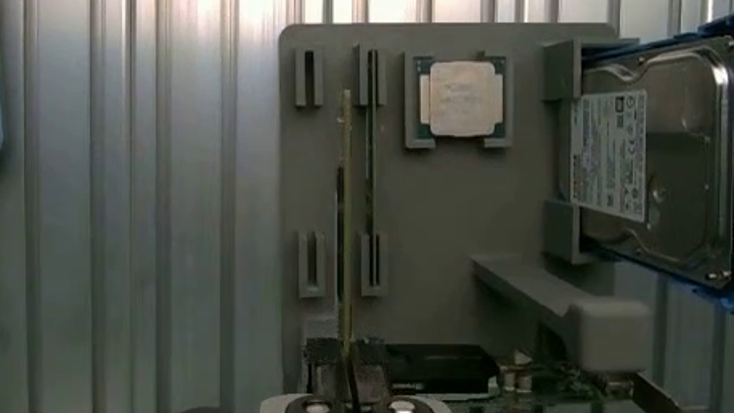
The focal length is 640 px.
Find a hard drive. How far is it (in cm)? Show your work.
Pixel: (676, 135)
Edges: (666, 271), (690, 36)
Size in pixels = sqrt((690 - 666)^2 + (271 - 36)^2) = 236 px
True size: about 10.3 cm
Depth = focal length * true size / size in pixels = 640 * 10.3 / 236 = 27.9 cm
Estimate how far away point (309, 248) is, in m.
0.376
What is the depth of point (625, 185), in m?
0.307
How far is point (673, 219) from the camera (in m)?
0.271
